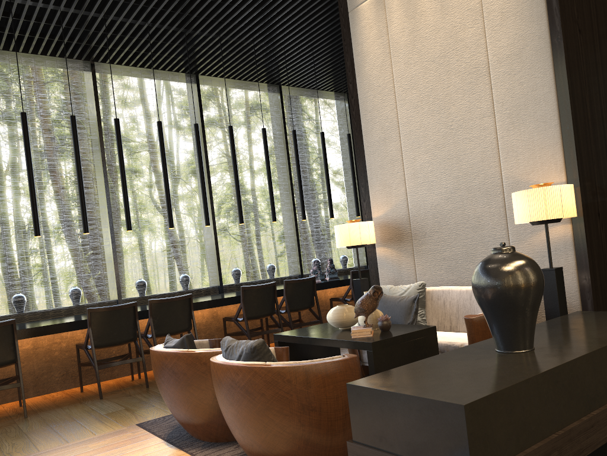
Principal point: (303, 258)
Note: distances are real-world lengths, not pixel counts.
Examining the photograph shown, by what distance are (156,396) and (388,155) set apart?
3.01 m

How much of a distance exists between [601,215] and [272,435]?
279 centimetres

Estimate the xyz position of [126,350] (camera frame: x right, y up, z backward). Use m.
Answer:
(-1.93, -1.00, -5.73)

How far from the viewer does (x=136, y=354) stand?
5465 millimetres

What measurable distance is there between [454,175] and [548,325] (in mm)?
1771

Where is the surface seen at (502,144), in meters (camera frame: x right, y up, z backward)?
(1.50, 0.86, -3.96)

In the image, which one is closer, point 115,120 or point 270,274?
point 115,120

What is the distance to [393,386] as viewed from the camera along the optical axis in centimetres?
201

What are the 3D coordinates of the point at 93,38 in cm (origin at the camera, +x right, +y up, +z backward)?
(-252, 265, -630)

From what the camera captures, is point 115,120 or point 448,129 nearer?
point 448,129

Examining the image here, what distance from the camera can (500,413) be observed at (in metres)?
1.79

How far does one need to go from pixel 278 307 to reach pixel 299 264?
274 cm

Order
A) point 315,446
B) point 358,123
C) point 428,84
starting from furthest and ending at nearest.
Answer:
point 358,123
point 428,84
point 315,446

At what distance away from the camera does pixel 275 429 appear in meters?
2.38

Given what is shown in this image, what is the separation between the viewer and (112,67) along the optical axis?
7.12 meters

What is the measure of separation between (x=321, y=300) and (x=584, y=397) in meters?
5.31

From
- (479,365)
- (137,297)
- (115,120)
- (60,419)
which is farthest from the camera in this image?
(137,297)

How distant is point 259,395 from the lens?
237cm

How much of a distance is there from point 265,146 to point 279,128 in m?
1.89

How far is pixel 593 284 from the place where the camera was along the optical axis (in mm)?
3528

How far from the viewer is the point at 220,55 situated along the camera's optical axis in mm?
7197

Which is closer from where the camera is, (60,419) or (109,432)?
(109,432)

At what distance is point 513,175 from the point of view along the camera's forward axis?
3.91m
